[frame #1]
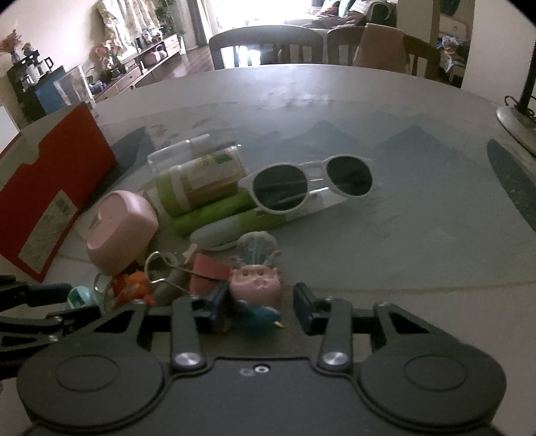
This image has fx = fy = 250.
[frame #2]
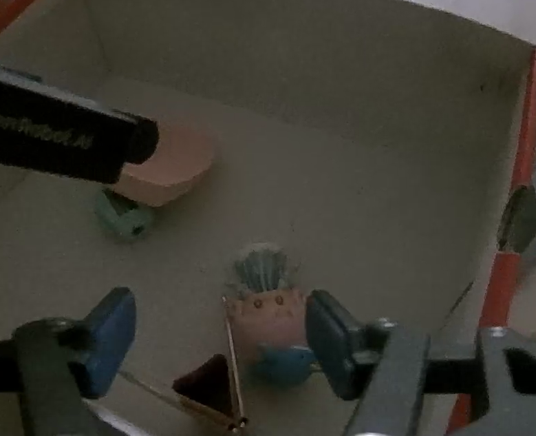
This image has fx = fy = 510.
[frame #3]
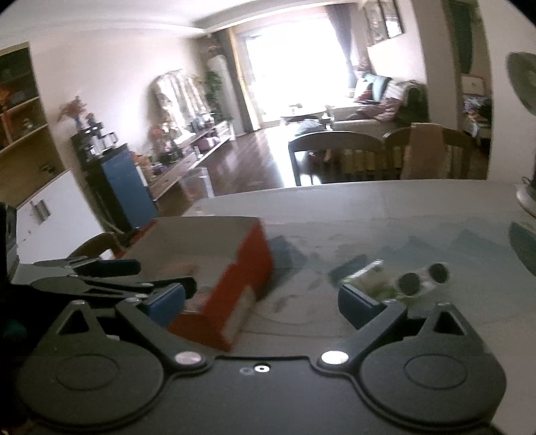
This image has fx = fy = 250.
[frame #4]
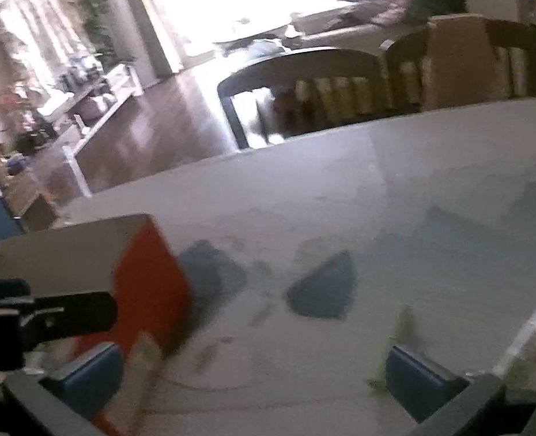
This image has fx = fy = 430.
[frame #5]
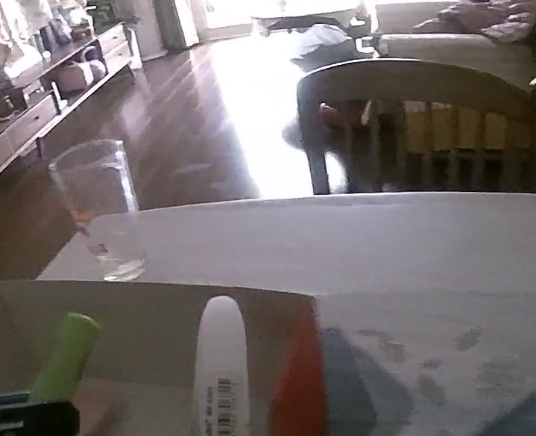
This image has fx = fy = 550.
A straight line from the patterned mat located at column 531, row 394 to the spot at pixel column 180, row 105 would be three hundred forty-eight centimetres long.
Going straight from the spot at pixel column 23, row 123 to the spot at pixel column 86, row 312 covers two hundred ninety-one centimetres.
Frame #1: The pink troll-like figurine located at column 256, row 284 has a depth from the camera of fourteen centimetres.
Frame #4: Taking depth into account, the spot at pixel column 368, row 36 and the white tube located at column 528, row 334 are one hundred seventy-eight centimetres apart.
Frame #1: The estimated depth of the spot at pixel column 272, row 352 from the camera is fifteen centimetres.
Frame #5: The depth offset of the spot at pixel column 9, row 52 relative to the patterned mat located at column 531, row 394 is two hundred eighty-one centimetres.
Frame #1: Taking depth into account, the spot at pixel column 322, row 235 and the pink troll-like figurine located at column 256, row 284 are nine centimetres apart.
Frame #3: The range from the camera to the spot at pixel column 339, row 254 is forty-seven centimetres.
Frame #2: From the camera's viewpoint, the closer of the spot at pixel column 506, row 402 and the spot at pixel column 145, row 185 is the spot at pixel column 506, row 402.
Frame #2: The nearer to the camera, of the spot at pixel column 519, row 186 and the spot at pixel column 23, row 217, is the spot at pixel column 519, row 186.
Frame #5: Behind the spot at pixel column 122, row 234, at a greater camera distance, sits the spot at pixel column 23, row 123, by two hundred forty-one centimetres.
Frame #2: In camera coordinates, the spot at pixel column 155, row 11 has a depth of thirty centimetres.
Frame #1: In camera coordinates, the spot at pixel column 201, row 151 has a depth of twenty-three centimetres.
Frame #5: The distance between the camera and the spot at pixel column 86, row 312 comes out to forty-two centimetres.
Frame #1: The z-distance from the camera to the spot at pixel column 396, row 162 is twenty-four centimetres.
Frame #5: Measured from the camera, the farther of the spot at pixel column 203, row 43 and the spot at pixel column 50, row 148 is the spot at pixel column 203, row 43.
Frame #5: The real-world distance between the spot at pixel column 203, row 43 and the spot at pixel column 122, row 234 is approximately four hundred eighty-five centimetres.
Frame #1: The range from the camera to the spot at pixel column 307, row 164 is twenty centimetres.
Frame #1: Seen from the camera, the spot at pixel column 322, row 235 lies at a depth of twenty centimetres.
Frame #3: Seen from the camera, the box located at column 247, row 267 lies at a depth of forty centimetres.
